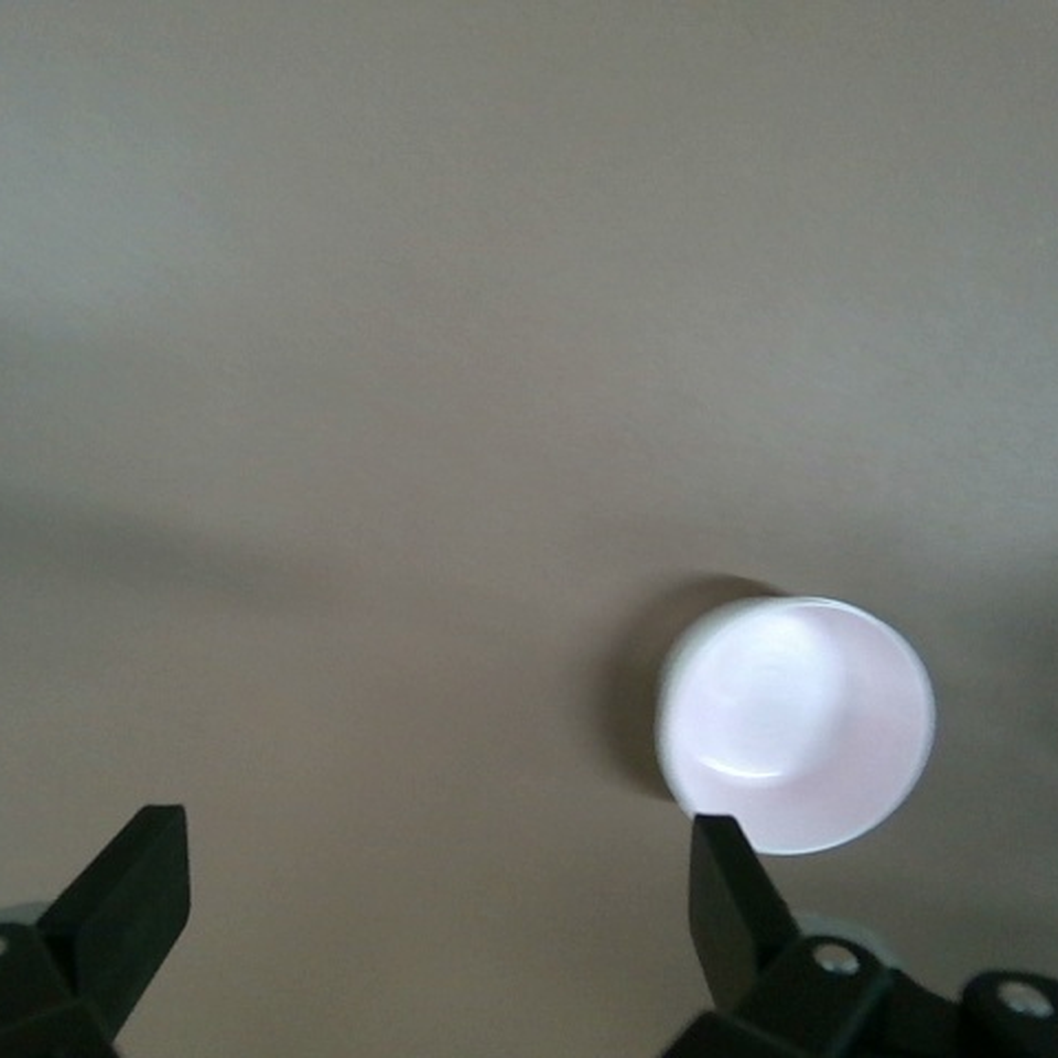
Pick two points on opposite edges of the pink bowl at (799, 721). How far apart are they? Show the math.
True size ≈ 12.9 cm
Opposite edges: (655, 726), (935, 726)
Size in pixels = 935 - 655 = 280 px
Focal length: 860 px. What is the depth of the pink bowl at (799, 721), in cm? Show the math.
Distance = focal length · true size / size in pixels = 860 · 12.9 / 280 = 39.6 cm
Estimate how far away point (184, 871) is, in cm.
15.4
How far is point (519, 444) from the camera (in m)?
0.394
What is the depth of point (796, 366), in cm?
39.3
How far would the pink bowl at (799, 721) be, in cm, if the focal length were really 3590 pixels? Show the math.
Distance = focal length · true size / size in pixels = 3590 · 12.9 / 280 = 165.4 cm
